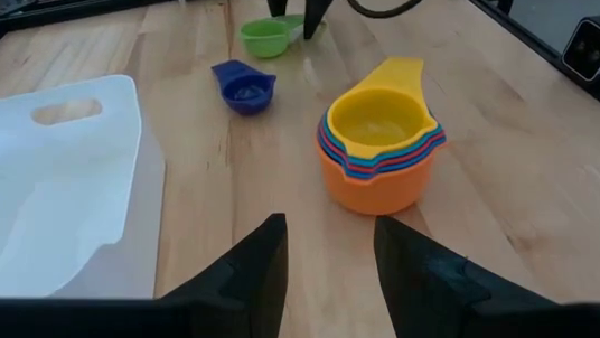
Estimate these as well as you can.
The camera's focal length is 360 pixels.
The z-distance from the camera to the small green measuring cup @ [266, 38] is 420 mm.
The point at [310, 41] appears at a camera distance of 458 mm.
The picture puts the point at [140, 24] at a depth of 574 mm.
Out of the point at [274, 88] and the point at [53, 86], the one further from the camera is the point at [53, 86].
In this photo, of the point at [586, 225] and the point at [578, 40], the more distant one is the point at [578, 40].
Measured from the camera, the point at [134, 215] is 229 mm away.
